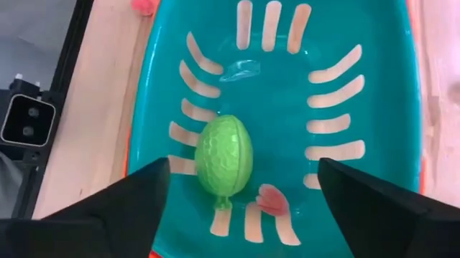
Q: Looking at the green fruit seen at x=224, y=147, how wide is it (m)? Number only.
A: 0.046
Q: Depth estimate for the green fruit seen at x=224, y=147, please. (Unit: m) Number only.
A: 0.182
